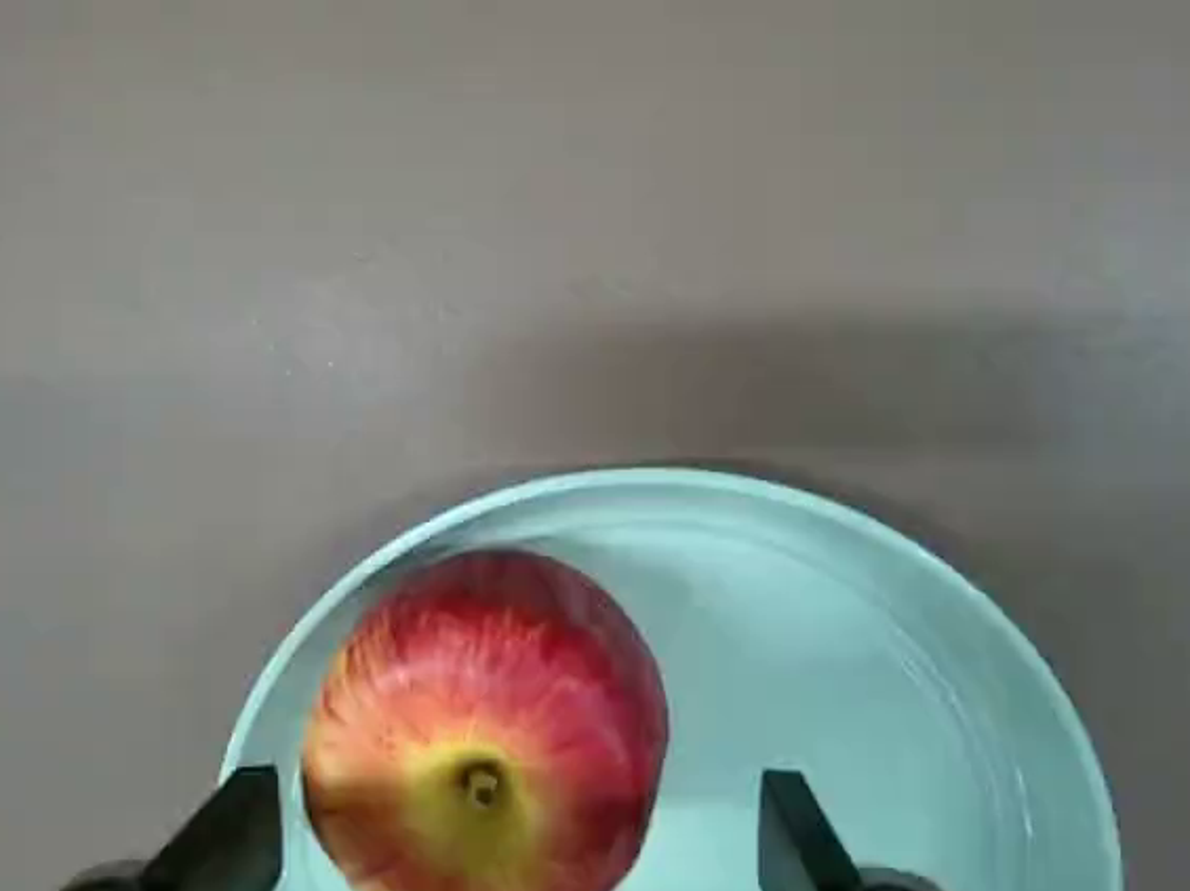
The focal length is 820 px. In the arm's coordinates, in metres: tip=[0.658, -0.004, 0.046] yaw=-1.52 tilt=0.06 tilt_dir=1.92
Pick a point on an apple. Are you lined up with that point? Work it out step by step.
Apple: pixel (487, 738)
Spot straight below the gripper: (524, 782)
Error right in the picture ≈ -0.004 m
Error up in the picture ≈ 0.015 m
Picture right, in the arm's axes = (cos(yaw), sin(yaw)) = (cos(-1.52), sin(-1.52)) = (0.051, -0.999)
Picture up, in the arm's axes = (-sin(yaw), cos(yaw)) = (0.999, 0.051)
Move = error right × picture right + error up × picture up = -0.004 × (0.051, -0.999) + 0.015 × (0.999, 0.051) = (0.015, 0.005) m
New position = tip + move = (0.658, -0.004) + (0.015, 0.005) = (0.673, 0.001) m
Length of the move = √(0.015² + 0.005²) = 0.016 m
Lined up (within 0.02 m)? 0.016 < 0.02, so yes
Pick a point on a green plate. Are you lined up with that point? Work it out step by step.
Green plate: pixel (824, 651)
Spot straight below the gripper: (524, 782)
Error right in the picture ≈ 0.064 m
Error up in the picture ≈ 0.016 m
Picture right, in the arm's axes = (cos(yaw), sin(yaw)) = (cos(-1.52), sin(-1.52)) = (0.051, -0.999)
Picture up, in the arm's axes = (-sin(yaw), cos(yaw)) = (0.999, 0.051)
Move = error right × picture right + error up × picture up = 0.064 × (0.051, -0.999) + 0.016 × (0.999, 0.051) = (0.019, -0.063) m
New position = tip + move = (0.658, -0.004) + (0.019, -0.063) = (0.677, -0.067) m
Length of the move = √(0.019² + (-0.063)²) = 0.066 m
Lined up (within 0.02 m)? 0.066 ≥ 0.02, so no
